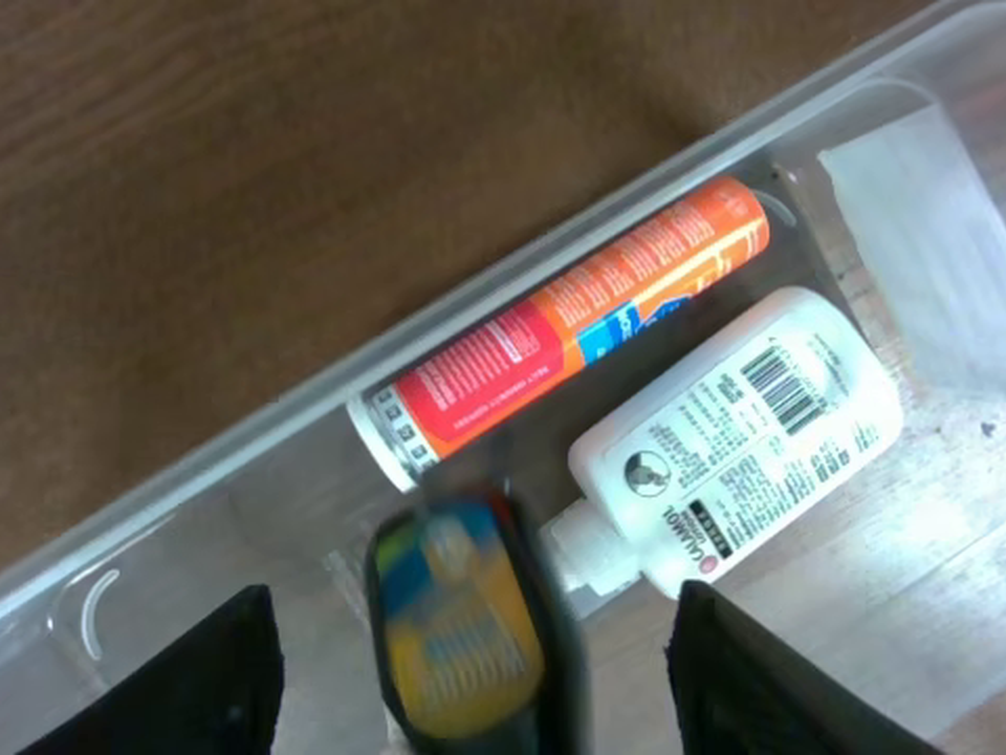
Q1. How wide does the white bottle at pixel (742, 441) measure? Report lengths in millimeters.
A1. approx. 59mm

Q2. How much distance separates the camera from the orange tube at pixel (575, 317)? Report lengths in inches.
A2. approx. 7.9in

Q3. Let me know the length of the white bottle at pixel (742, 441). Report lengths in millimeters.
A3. approx. 119mm

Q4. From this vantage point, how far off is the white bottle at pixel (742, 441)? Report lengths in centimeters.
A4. approx. 20.5cm

